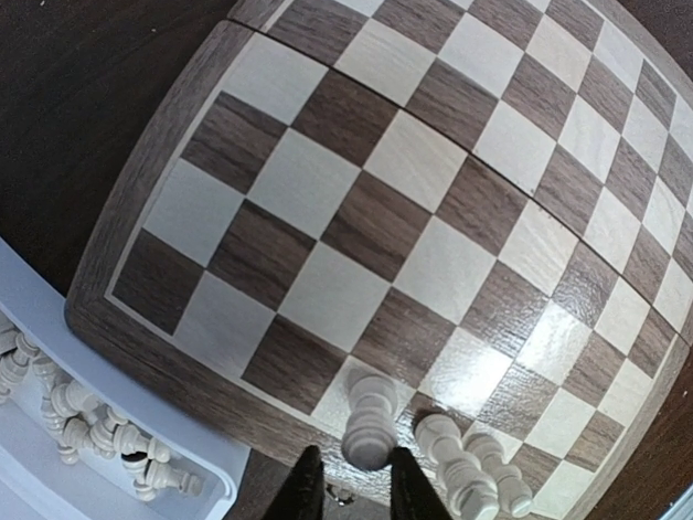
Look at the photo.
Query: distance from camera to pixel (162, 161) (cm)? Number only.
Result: 12.6
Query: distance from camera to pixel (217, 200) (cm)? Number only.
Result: 12.8
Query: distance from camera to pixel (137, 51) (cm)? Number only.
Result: 14.6
